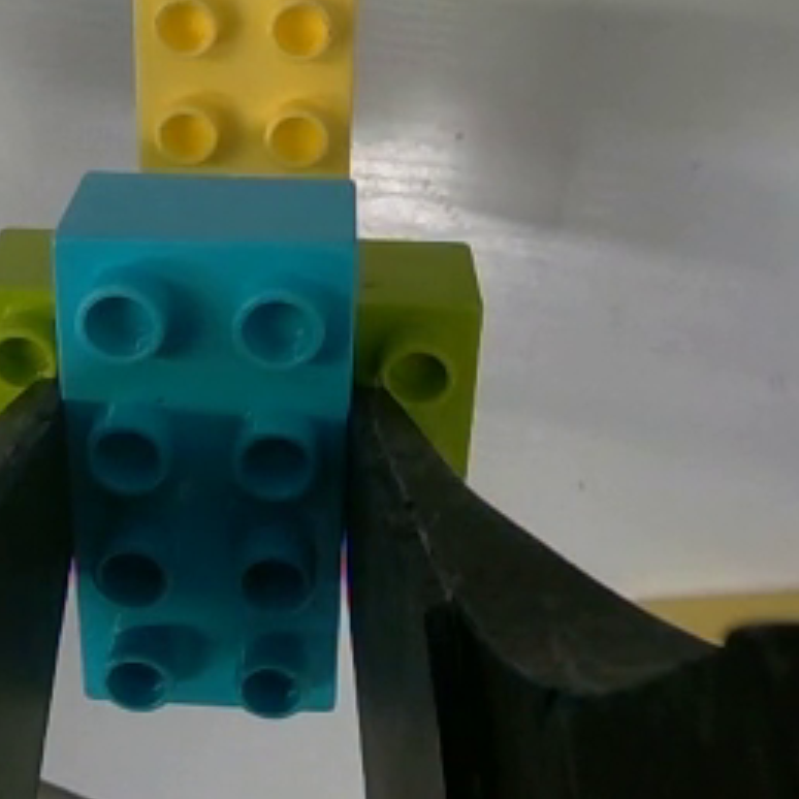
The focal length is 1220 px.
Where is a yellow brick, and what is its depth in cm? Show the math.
Pixel: (240, 41)
Edges: (137, 64), (351, 71)
Span in pixels = sqrt((351 - 137)^2 + (71 - 64)^2) = 214 px
Physical span ≈ 2.9 cm
Depth = focal length * physical span / span in pixels = 1220 * 2.9 / 214 = 16.5 cm
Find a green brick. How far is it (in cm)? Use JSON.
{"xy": [13, 298], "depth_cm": 14.9}
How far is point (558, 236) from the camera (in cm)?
27.7
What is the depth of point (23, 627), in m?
0.112
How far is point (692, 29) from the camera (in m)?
0.253
